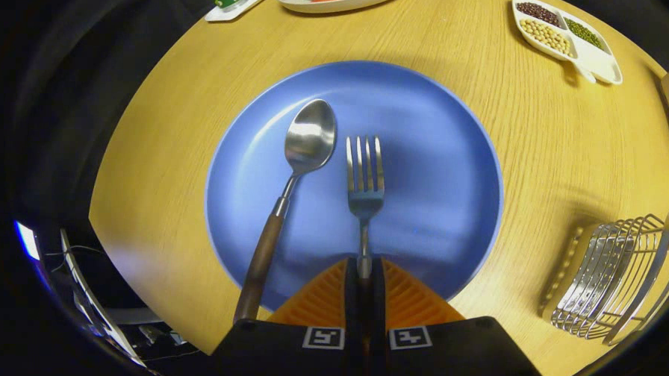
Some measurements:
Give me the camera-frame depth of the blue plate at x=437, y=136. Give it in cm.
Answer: 15.3cm
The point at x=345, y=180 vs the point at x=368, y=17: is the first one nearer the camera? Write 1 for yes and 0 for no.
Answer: 1
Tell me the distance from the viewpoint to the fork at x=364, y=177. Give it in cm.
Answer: 15.9cm
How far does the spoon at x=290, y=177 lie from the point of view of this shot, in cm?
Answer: 17.1cm
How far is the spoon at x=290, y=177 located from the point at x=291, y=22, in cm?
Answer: 24.7cm
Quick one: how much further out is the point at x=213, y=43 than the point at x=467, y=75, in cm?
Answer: 11.5cm
